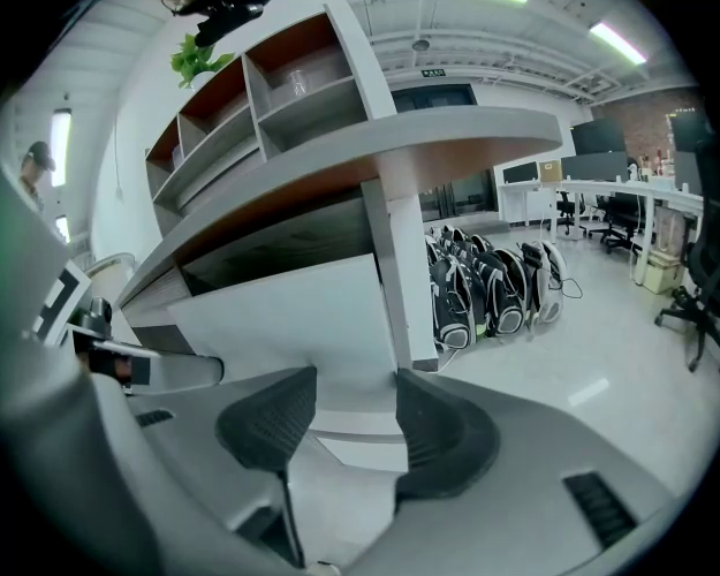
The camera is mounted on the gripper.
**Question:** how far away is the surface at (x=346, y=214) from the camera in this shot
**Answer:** Approx. 10.0 cm

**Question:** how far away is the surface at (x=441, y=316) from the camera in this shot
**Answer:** Approx. 69.9 cm

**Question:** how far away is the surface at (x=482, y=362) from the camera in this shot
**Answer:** Approx. 66.0 cm

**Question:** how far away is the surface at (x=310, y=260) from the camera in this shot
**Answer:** Approx. 13.3 cm

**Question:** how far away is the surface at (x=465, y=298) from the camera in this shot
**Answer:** Approx. 66.7 cm

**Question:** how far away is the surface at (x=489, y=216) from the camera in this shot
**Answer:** Approx. 247.7 cm

